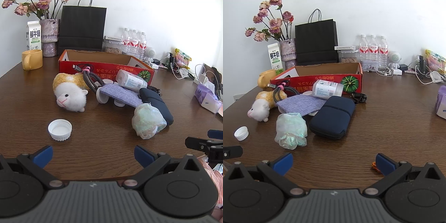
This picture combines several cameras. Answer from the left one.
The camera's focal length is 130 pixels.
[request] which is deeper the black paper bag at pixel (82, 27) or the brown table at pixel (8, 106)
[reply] The black paper bag.
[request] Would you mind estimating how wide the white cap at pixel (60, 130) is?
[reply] 0.041 m.
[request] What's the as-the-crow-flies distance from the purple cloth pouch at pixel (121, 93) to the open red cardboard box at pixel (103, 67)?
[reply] 0.138 m.
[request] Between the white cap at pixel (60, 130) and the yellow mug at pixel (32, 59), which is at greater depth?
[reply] The yellow mug.
